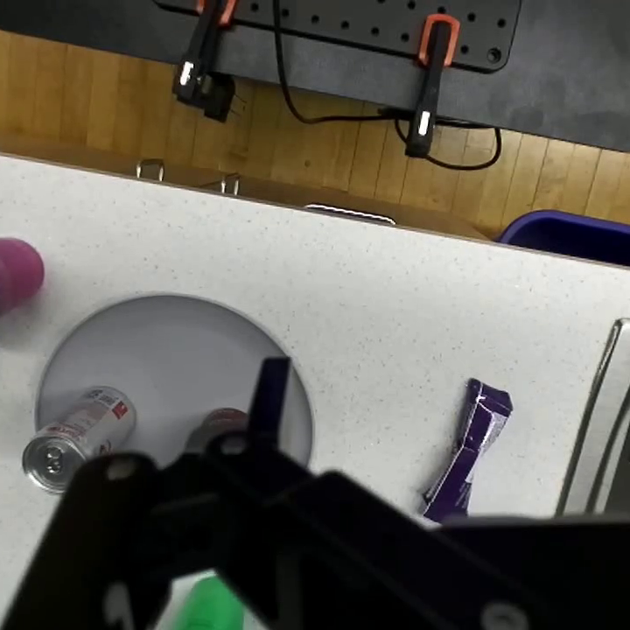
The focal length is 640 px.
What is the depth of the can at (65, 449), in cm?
53.9
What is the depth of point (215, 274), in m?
0.587
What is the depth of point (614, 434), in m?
0.612
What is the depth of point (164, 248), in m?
0.581
